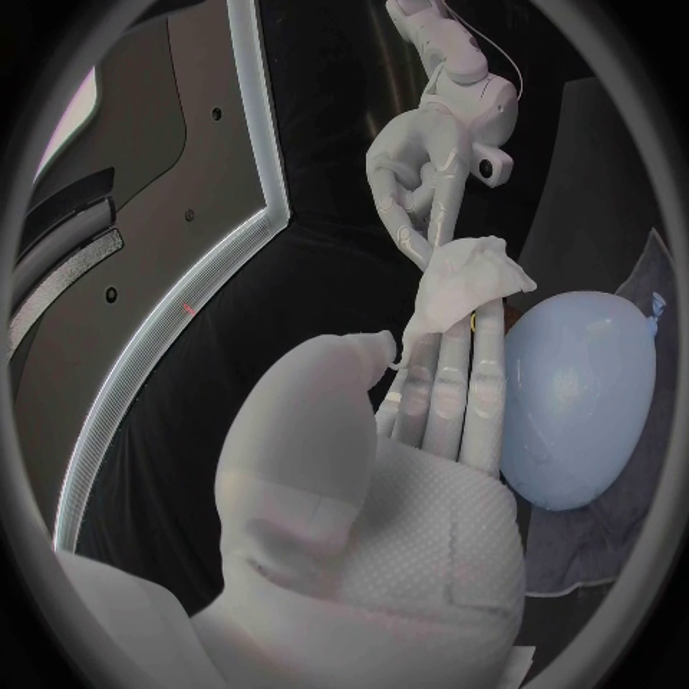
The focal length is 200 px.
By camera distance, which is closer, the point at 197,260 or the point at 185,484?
the point at 185,484

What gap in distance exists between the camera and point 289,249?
132.4cm

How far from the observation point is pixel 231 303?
1.122 meters

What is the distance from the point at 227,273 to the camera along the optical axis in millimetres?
1218

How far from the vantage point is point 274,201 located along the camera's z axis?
129.9 centimetres

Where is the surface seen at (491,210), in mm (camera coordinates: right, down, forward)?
(780, -585, 773)

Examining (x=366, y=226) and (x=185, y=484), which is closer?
(x=185, y=484)

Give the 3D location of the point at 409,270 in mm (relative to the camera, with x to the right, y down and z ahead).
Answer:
(377, -361, 1090)

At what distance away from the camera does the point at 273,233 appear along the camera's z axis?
141.2cm

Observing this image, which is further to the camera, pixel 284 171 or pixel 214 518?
pixel 284 171

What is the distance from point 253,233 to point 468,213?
1436 mm

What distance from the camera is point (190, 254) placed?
3.128ft

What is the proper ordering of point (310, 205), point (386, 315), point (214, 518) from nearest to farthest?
point (214, 518)
point (386, 315)
point (310, 205)

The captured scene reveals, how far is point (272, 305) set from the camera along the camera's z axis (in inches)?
42.33

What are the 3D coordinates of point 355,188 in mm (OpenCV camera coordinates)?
(57, -821, 1110)

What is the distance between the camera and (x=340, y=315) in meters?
0.993

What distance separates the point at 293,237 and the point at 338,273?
0.547m

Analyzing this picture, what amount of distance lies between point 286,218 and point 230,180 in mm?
550

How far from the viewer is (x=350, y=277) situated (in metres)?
1.112

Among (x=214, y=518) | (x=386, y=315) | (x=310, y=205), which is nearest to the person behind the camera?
(x=214, y=518)

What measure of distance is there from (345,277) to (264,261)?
2.061ft

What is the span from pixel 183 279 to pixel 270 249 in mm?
662

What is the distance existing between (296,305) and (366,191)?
2.393ft
